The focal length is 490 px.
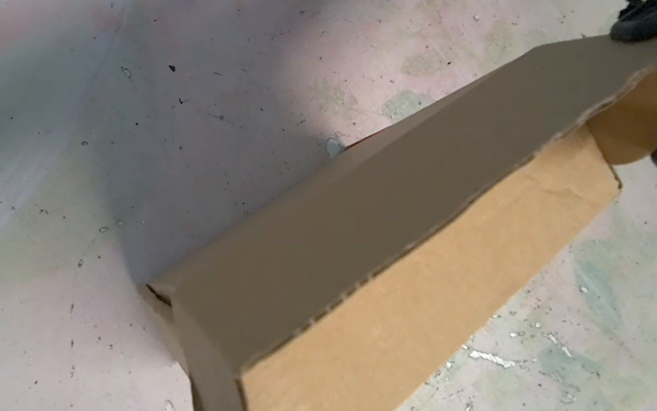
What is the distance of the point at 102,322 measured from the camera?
0.850 feet

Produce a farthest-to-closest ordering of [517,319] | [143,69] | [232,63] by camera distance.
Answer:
[517,319] → [232,63] → [143,69]

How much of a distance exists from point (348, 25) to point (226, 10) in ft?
0.278

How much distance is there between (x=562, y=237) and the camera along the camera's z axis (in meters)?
0.185

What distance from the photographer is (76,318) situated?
0.834 ft

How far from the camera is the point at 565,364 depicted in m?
0.362

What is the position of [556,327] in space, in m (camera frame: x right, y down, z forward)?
(0.146, 0.074, 0.363)

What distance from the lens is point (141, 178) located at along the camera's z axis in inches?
10.74

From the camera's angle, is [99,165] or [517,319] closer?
[99,165]

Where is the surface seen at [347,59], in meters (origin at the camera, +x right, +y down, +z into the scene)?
(0.010, -0.091, 0.328)

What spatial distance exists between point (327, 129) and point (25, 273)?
0.195 m

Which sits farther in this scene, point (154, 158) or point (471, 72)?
point (471, 72)

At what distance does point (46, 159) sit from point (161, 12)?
0.358 ft

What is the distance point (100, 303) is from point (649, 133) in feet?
0.825

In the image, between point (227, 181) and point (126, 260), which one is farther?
point (227, 181)

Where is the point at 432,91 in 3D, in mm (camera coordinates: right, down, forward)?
(68, -73, 349)

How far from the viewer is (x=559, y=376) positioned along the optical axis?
1.179 feet

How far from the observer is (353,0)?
1.096ft

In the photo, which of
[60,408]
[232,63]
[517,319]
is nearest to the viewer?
[60,408]

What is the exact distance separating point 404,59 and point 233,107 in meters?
0.125

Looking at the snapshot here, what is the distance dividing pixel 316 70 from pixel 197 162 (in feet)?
0.319

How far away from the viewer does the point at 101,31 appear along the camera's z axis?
271 mm

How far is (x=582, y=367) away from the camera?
0.367m
